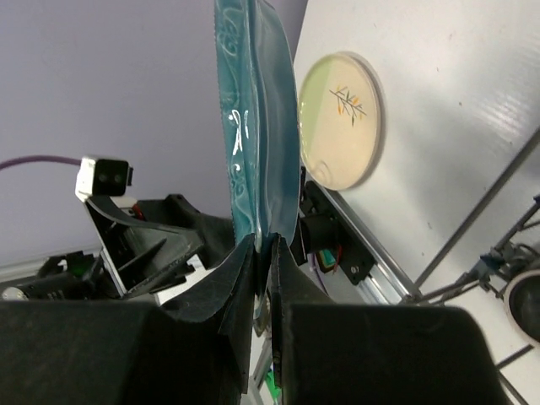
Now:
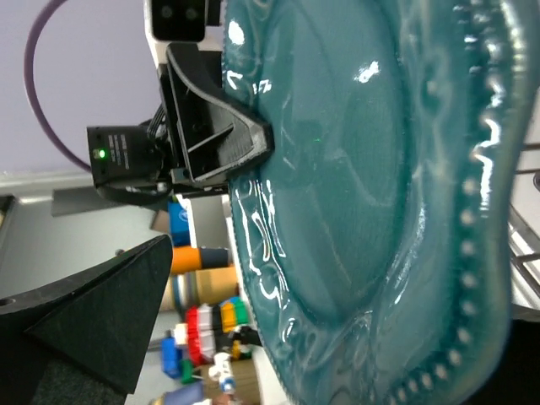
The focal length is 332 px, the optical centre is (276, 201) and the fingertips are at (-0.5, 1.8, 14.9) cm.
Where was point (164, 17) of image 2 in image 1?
[100, 180]
